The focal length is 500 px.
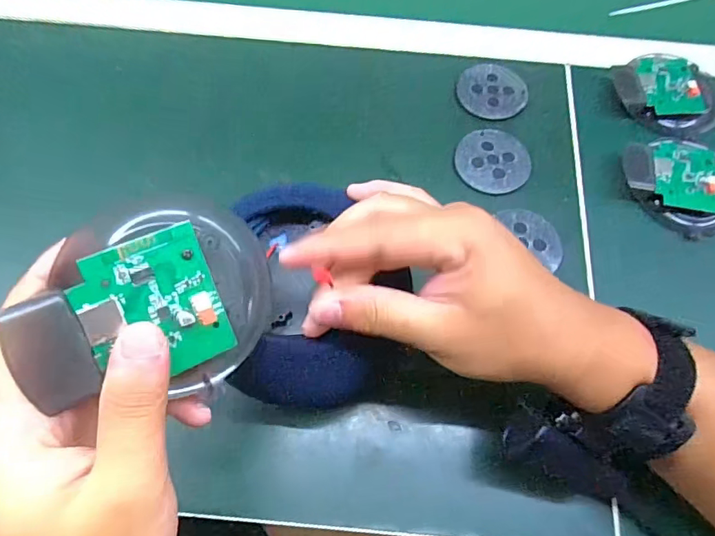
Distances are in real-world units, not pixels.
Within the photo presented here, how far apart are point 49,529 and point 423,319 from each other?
0.536 feet

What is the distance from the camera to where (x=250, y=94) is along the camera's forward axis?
447mm

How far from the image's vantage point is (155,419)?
19.4cm

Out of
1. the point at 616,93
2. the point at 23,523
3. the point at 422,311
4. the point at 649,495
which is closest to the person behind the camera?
the point at 23,523

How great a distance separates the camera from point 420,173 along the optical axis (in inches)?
16.15

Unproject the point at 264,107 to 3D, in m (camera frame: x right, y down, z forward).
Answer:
(-0.083, -0.143, 0.443)

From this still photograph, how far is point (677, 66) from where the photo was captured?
431 millimetres

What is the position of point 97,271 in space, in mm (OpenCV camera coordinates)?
(-101, 1, 194)

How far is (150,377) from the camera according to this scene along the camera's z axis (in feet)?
0.64

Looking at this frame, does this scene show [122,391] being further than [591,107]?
No

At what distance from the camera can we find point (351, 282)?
0.798ft

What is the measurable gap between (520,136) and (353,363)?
241 millimetres

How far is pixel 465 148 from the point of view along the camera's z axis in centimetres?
41.5

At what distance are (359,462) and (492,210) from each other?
8.47 inches

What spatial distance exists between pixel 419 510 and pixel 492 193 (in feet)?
0.79

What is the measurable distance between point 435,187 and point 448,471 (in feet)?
0.70

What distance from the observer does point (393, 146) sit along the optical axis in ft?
1.39

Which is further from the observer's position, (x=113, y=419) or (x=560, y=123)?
(x=560, y=123)

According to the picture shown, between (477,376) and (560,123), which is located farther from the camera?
(560,123)

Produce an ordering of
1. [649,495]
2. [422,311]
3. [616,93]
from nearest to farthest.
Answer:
[422,311] → [649,495] → [616,93]

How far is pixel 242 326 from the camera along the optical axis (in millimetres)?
236

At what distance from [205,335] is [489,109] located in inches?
12.81

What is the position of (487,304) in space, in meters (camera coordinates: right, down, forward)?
(0.057, 0.016, 0.220)
